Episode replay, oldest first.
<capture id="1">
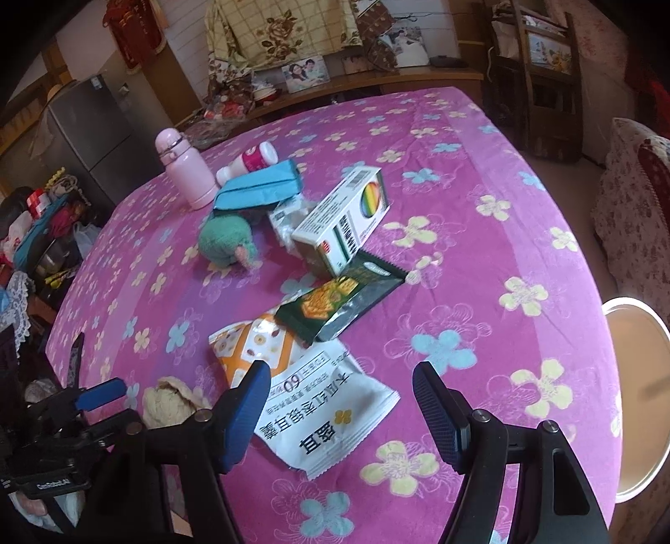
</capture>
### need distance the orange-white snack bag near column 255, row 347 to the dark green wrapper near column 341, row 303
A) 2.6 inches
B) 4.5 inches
A) 2.6 inches

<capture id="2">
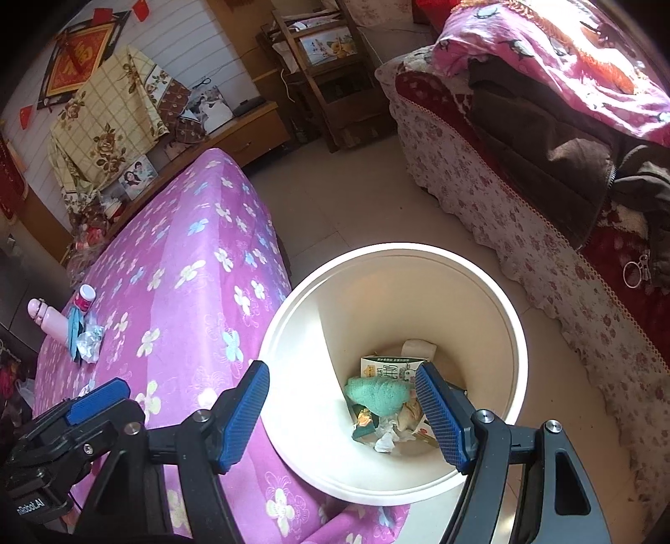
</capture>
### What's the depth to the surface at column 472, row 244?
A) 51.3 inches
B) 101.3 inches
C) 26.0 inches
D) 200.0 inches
C) 26.0 inches

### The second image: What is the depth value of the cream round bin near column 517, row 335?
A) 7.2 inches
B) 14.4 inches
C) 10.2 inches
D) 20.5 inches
A) 7.2 inches

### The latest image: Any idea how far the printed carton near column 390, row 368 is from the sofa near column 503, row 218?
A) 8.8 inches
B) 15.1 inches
B) 15.1 inches

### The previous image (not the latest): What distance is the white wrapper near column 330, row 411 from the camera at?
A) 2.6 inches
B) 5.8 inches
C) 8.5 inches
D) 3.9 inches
B) 5.8 inches

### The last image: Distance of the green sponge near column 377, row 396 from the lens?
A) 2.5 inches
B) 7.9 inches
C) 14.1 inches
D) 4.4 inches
C) 14.1 inches

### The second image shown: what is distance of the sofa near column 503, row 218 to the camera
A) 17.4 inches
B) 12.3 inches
A) 17.4 inches

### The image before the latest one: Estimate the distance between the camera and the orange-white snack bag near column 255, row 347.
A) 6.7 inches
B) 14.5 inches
A) 6.7 inches

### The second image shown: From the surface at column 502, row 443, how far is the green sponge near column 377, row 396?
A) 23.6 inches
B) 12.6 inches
B) 12.6 inches

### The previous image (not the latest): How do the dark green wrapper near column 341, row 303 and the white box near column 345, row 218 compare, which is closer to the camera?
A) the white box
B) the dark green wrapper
B) the dark green wrapper

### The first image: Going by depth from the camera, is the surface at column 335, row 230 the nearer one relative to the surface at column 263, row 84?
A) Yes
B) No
A) Yes

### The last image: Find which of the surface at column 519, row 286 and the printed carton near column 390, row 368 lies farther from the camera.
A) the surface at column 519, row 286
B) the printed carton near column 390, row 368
A) the surface at column 519, row 286

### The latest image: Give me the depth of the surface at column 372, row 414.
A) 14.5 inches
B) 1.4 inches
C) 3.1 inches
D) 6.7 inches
A) 14.5 inches

